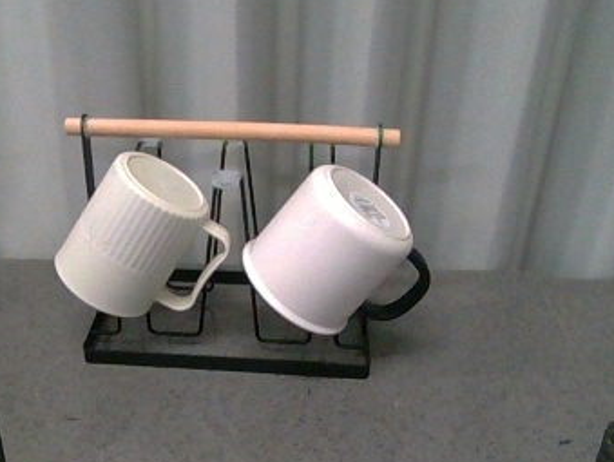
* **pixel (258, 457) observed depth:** 47.7 cm
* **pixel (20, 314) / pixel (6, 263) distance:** 10.1 cm
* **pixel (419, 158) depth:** 71.6 cm
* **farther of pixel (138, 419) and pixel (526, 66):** Pixel (526, 66)
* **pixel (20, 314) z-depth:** 61.0 cm
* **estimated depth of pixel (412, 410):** 53.1 cm
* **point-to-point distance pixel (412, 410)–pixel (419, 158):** 27.4 cm
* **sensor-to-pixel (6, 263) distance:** 68.9 cm
